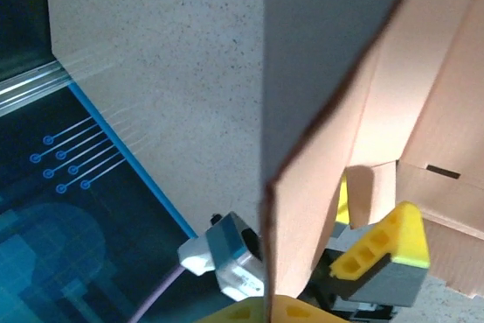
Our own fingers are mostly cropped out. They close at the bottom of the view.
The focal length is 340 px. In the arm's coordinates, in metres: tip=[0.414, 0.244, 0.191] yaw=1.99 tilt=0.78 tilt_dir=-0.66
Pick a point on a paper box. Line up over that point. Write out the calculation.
Paper box: at (439, 104)
Going straight down, the gripper lands at: (469, 86)
Gap right in the image ≈ -0.011 m
Gap up in the image ≈ -0.014 m
Image right, in the arm's axes = (cos(yaw), sin(yaw)) = (cos(1.99), sin(1.99)) = (-0.407, 0.913)
Image up, in the arm's axes = (-sin(yaw), cos(yaw)) = (-0.913, -0.407)
Move = gap right * image right + gap up * image up = -0.011 * (-0.407, 0.913) + (-0.014) * (-0.913, -0.407) = (0.017, -0.004) m
Target = tip + move = (0.414, 0.244) + (0.017, -0.004) = (0.431, 0.240) m
Distance to move = sqrt(0.017^2 + (-0.004)^2) = 0.017 m
Lined up already (within 0.02 m)? 0.017 < 0.02, so yes
